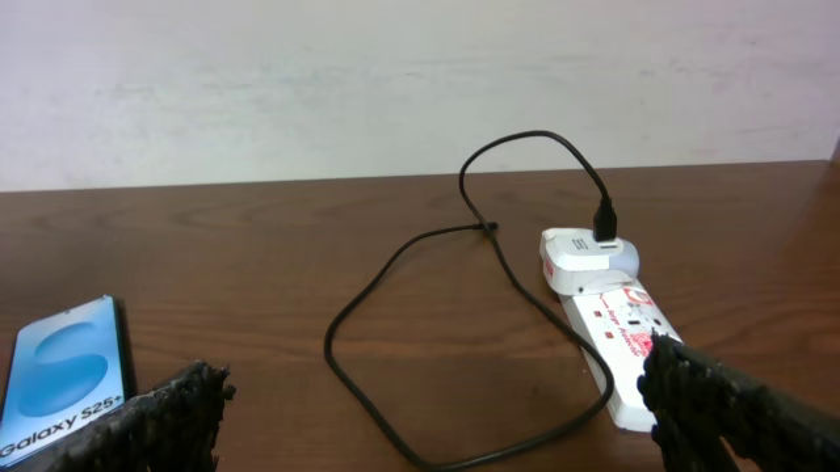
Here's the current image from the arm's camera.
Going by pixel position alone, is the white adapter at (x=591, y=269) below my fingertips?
No.
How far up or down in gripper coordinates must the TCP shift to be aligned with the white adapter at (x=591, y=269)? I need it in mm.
Down: 88 mm.
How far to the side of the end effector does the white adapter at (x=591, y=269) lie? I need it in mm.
Right: 132 mm.
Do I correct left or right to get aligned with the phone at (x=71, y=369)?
Left.
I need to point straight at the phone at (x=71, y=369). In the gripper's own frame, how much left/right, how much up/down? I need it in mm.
Left: 262 mm, down: 155 mm.
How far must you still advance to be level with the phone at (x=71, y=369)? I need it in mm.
175 mm.
